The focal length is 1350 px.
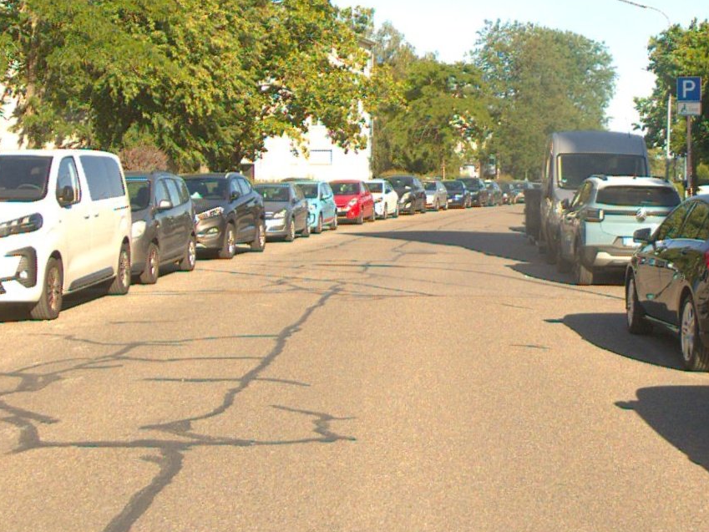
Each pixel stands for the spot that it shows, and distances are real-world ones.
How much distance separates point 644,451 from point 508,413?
1.30 meters

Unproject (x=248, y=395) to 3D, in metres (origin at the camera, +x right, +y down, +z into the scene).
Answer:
(-0.74, 0.85, 9.47)

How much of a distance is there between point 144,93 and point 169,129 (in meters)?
1.97

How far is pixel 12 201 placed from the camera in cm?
1500

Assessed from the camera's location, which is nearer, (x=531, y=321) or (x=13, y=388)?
(x=13, y=388)

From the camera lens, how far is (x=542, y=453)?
7.66m

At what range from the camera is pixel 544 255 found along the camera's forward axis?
1037 inches

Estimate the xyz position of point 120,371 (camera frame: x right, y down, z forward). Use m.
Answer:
(-1.87, 0.80, 10.87)

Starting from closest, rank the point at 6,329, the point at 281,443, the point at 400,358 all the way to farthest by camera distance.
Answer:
1. the point at 281,443
2. the point at 400,358
3. the point at 6,329

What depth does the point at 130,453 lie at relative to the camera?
7479 mm

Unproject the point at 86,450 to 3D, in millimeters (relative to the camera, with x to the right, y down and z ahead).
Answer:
(-1486, 971, 7599)

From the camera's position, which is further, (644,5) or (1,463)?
(644,5)

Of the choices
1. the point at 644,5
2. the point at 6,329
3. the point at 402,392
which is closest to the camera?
the point at 402,392

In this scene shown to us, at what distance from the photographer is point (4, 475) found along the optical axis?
22.5ft

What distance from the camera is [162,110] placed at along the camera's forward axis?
54.1 metres

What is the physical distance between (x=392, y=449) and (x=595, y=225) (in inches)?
500

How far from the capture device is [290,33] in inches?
2601

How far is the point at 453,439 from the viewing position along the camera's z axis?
798 centimetres

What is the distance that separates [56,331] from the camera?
1382 cm

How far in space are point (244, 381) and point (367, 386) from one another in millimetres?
947

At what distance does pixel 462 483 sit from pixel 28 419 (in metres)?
3.24

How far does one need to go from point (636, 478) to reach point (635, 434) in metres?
1.11

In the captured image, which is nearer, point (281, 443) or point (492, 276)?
point (281, 443)
